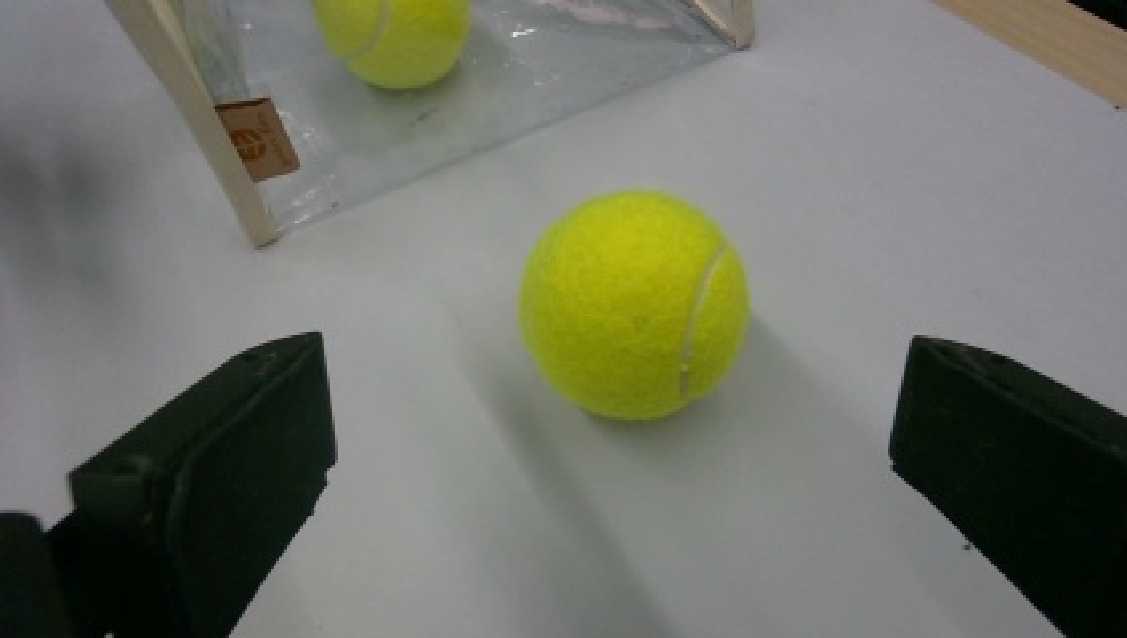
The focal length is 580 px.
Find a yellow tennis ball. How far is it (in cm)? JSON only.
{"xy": [636, 307], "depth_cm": 14.0}
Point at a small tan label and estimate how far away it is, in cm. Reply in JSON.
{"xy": [251, 123], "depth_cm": 19.3}
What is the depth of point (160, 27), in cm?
16.0
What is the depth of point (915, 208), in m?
0.230
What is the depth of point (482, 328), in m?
0.207
